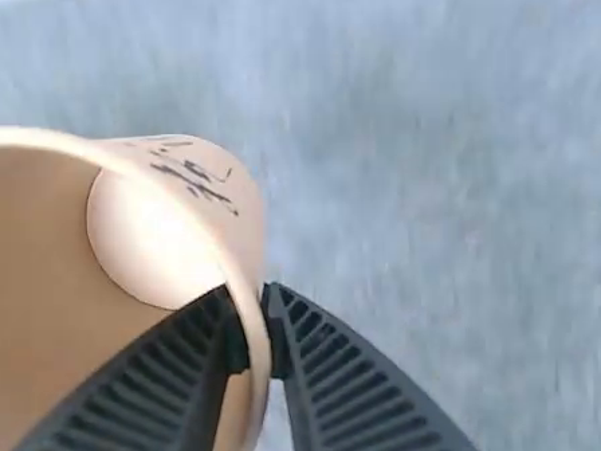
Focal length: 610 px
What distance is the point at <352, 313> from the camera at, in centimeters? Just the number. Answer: 32.5
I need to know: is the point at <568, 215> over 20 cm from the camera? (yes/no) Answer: Yes
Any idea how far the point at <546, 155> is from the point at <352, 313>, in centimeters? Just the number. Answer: 13.6
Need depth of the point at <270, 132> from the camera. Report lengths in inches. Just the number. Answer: 13.6
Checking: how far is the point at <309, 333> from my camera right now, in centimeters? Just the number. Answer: 11.7
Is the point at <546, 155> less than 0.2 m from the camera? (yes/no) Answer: No
